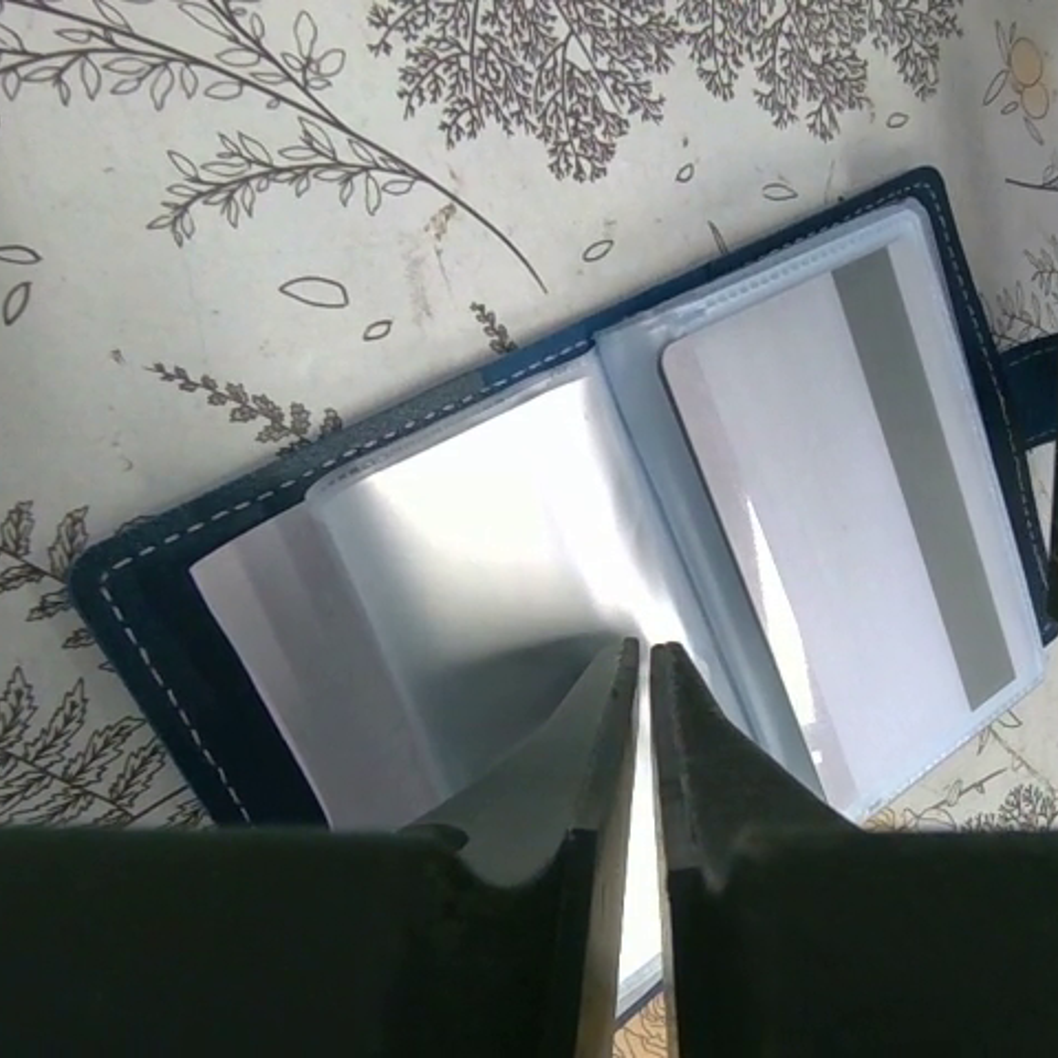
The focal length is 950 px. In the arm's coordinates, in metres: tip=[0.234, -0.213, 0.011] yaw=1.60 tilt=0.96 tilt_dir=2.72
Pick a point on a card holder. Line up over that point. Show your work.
Card holder: at (144, 611)
Where the gripper would land: (627, 653)
Gap right in the picture ≈ -0.069 m
Gap up in the picture ≈ 0.011 m
Picture right, in the arm's axes = (cos(yaw), sin(yaw)) = (cos(1.60), sin(1.60)) = (-0.029, 1.000)
Picture up, in the arm's axes = (-sin(yaw), cos(yaw)) = (-1.000, -0.029)
Move = gap right × picture right + gap up × picture up = -0.069 × (-0.029, 1.000) + 0.011 × (-1.000, -0.029) = (-0.009, -0.069) m
Goal = tip + move = (0.234, -0.213) + (-0.009, -0.069) = (0.225, -0.282) m
Length of the move = √((-0.009)² + (-0.069)²) = 0.070 m
Lined up before the move (within 0.02 m)? 0.070 ≥ 0.02, so no
